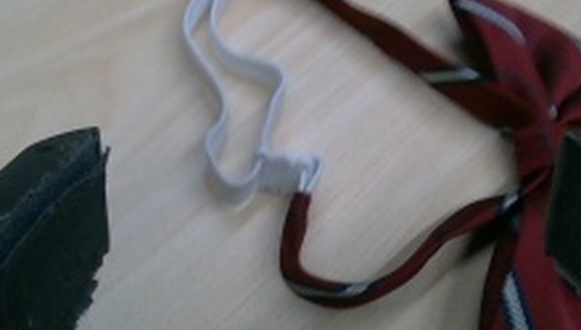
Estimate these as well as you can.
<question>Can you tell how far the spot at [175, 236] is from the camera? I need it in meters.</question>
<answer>0.162 m.</answer>
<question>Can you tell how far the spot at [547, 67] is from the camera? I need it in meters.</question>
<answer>0.194 m.</answer>
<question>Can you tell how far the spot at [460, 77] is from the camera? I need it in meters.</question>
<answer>0.187 m.</answer>
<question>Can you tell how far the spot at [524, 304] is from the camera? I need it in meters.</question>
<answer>0.143 m.</answer>
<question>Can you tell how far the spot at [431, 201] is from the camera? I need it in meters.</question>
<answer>0.177 m.</answer>
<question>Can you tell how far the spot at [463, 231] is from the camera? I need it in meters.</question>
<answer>0.160 m.</answer>
